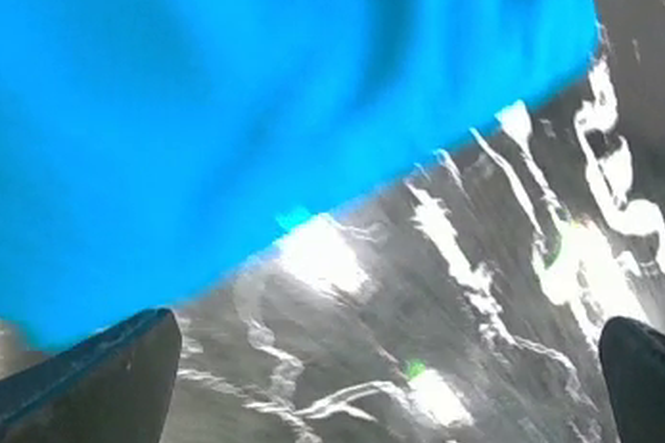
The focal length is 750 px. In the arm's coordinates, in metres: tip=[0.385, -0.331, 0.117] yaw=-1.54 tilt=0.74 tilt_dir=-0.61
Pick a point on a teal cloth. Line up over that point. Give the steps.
Teal cloth: at (154, 12)
Going straight down, the gripper lands at: (266, 236)
Gap right in the picture ≈ -0.026 m
Gap up in the picture ≈ 0.060 m
Picture right, in the arm's axes = (cos(yaw), sin(yaw)) = (cos(-1.54), sin(-1.54)) = (0.031, -1.000)
Picture up, in the arm's axes = (-sin(yaw), cos(yaw)) = (1.000, 0.031)
Move = gap right × picture right + gap up × picture up = -0.026 × (0.031, -1.000) + 0.060 × (1.000, 0.031) = (0.059, 0.028) m
New position = tip + move = (0.385, -0.331) + (0.059, 0.028) = (0.444, -0.303) m
Length of the move = √(0.059² + 0.028²) = 0.065 m
Already lined up (within 0.02 m)? 0.065 ≥ 0.02, so no
